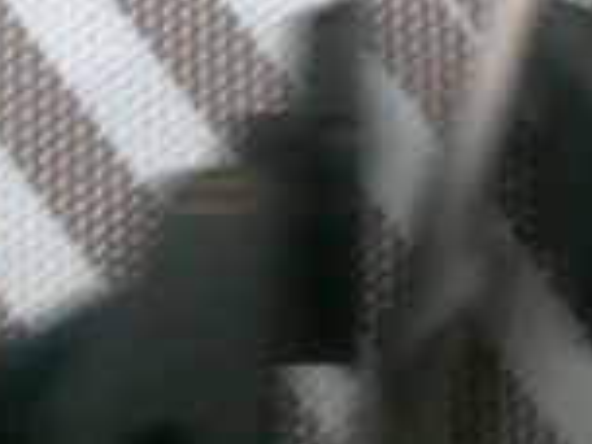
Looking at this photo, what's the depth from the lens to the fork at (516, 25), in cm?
10.2 cm
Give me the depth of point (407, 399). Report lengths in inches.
4.0 in
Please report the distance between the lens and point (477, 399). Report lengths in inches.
4.1 in
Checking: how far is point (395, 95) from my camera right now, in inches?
4.1 in
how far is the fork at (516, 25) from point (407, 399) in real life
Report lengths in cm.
4.8 cm
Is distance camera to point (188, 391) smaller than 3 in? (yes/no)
yes
